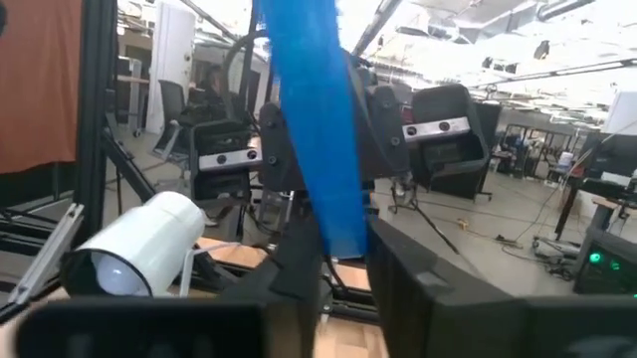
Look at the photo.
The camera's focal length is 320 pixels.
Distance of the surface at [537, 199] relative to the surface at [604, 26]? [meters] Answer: 2.10
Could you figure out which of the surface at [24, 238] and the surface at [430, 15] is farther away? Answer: surface at [430, 15]
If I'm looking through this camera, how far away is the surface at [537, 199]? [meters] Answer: 4.24
